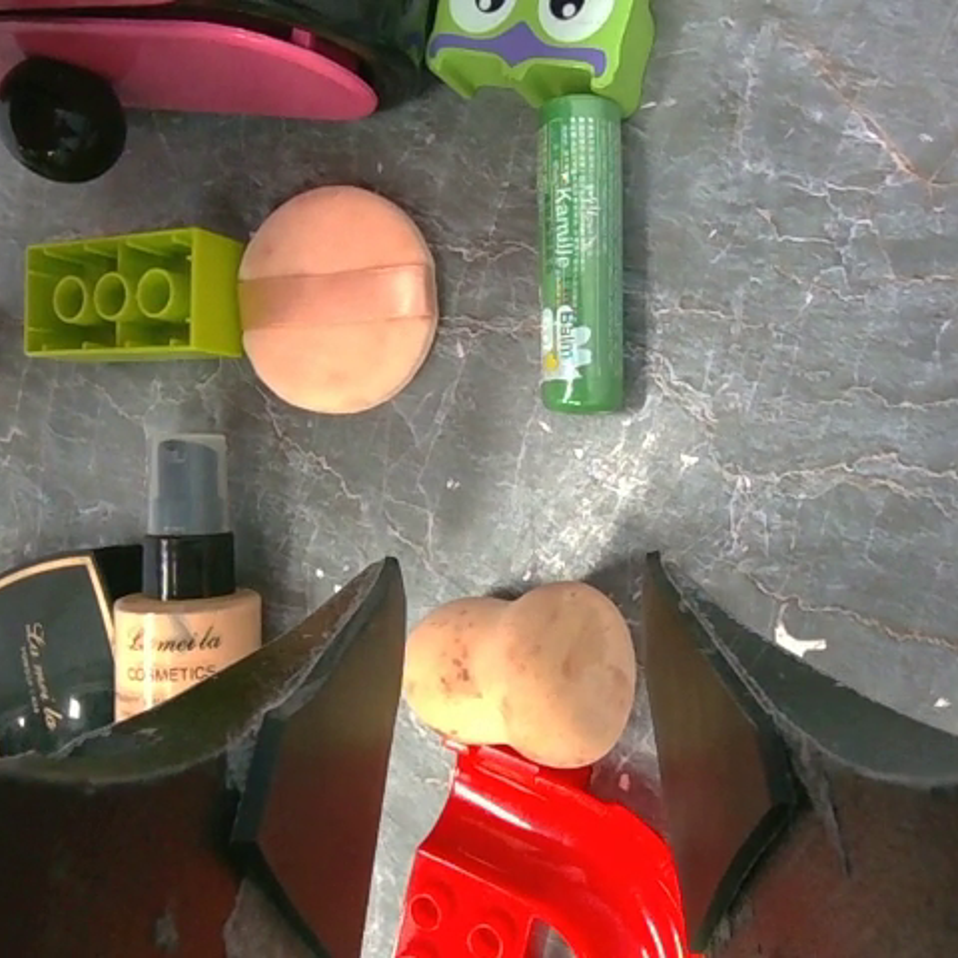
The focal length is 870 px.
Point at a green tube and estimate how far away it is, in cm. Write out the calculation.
Location: (579, 190)
Opposite edges: (577, 96), (583, 412)
Apparent size = sqrt((583 - 577)**2 + (412 - 96)**2) = 316 px
True size ~ 6.8 cm
Distance = focal length * true size / apparent size = 870 * 6.8 / 316 = 18.7 cm
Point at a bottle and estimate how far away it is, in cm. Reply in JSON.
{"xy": [184, 623], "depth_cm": 21.4}
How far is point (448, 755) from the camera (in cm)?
22.1
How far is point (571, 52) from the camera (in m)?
0.185
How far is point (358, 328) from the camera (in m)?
0.215
